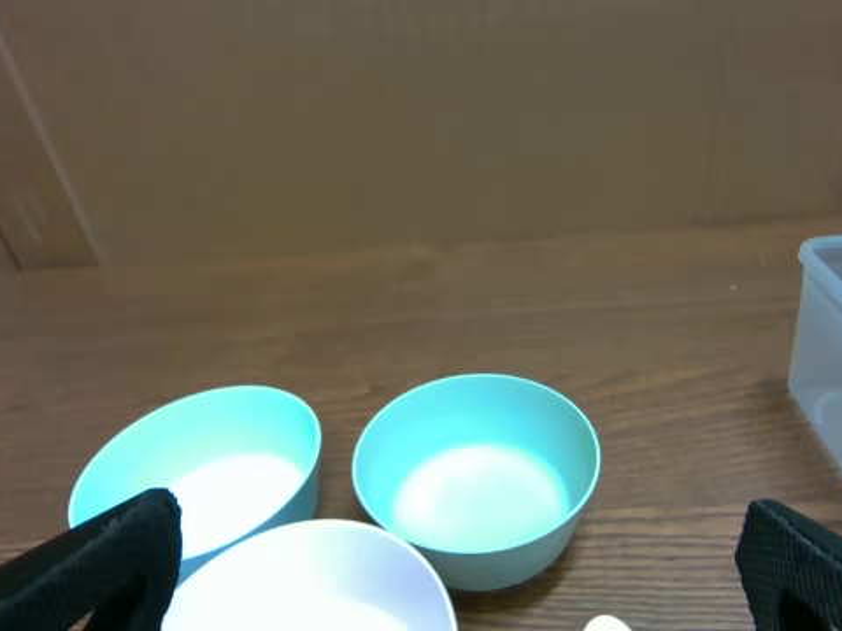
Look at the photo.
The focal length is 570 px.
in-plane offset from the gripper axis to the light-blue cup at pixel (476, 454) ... right 6 mm and down 146 mm
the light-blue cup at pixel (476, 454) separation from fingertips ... 241 mm
